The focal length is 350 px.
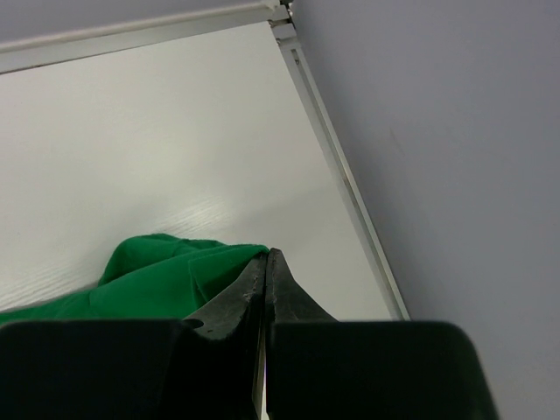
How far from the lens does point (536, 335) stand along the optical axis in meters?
0.38

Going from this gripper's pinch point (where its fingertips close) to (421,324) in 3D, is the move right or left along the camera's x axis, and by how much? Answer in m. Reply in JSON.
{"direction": "right", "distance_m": 0.019}

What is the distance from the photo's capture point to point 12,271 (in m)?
0.35

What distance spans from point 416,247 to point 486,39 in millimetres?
277

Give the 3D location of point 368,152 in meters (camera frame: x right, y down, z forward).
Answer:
(0.128, -0.088, 0.510)

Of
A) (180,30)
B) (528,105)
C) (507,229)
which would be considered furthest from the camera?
(180,30)

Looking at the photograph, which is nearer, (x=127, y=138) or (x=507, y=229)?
(x=507, y=229)

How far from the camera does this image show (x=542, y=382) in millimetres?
392

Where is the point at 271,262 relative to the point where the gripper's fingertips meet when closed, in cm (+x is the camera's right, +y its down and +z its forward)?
(0.2, -0.1, -2.4)

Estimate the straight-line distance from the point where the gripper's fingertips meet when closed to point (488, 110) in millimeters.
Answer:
300

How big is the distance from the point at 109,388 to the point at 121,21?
0.49 meters

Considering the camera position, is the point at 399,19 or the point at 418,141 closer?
the point at 399,19

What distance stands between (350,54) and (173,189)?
0.30m

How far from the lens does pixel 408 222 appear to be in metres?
0.49

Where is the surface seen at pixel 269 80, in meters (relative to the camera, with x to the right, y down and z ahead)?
(-0.018, -0.185, 0.481)

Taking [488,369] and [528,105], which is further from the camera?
[488,369]

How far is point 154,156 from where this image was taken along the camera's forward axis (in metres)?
0.41

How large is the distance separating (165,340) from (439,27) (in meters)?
0.41

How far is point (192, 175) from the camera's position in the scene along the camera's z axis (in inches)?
16.79

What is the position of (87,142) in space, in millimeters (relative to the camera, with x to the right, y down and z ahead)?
(-220, -80, 388)

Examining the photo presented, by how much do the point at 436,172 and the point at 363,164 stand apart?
0.13 meters

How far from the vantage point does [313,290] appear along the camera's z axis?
46.7cm

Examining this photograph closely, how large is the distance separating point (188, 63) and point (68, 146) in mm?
177

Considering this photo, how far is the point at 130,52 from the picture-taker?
0.42m

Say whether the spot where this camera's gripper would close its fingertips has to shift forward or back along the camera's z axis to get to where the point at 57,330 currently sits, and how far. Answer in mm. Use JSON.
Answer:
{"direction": "back", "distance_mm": 116}

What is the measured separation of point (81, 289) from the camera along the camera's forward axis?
36.9 centimetres

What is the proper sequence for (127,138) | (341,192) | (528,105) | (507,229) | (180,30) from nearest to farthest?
1. (528,105)
2. (507,229)
3. (127,138)
4. (180,30)
5. (341,192)
